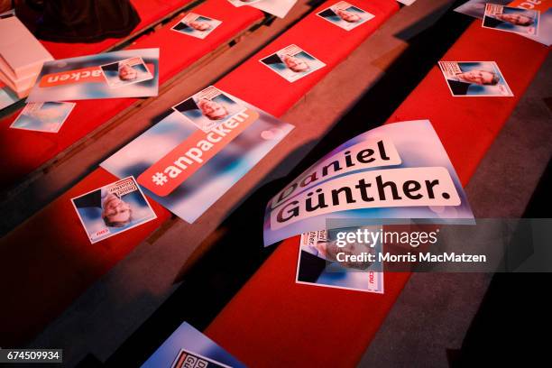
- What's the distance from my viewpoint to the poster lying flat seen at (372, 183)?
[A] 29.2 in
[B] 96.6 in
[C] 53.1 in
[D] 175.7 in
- [A]
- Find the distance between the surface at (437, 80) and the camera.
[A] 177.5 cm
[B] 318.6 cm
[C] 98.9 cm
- [C]
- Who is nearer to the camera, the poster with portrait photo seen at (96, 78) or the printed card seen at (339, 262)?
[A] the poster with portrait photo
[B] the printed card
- [B]
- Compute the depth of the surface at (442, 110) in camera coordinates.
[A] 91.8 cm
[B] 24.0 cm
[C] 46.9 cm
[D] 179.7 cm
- [A]
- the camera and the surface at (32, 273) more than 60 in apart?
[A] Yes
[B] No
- [B]
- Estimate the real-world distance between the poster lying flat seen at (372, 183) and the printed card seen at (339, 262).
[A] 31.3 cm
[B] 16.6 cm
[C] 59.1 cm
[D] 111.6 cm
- [B]
